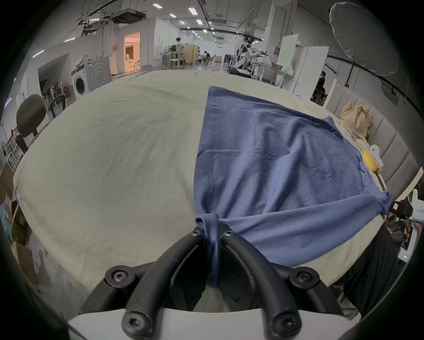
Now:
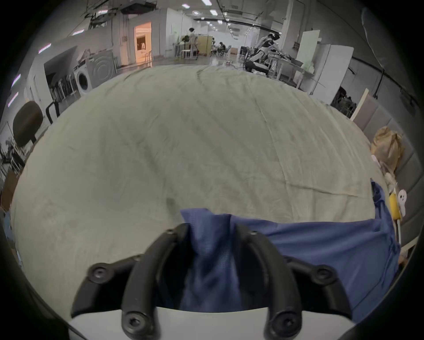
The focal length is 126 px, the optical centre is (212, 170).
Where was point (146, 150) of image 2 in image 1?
[185, 96]
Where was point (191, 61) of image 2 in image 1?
[178, 69]
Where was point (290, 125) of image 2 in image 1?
[257, 96]
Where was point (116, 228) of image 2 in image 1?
[179, 111]
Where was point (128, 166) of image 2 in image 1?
[178, 99]
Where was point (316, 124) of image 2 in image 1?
[278, 99]
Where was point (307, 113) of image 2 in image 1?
[273, 95]
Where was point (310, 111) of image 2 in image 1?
[276, 94]
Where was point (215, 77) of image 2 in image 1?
[209, 76]
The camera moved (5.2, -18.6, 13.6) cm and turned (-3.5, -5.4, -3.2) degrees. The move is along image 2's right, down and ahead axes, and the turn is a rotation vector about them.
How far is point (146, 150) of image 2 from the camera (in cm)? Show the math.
Same point in image 1: (185, 96)
Lens distortion: too large to triangulate
Estimated depth ~ 14.2 cm
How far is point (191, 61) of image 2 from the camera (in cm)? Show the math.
Same point in image 1: (178, 69)
Lens distortion: too large to triangulate
Estimated depth ~ 334.9 cm
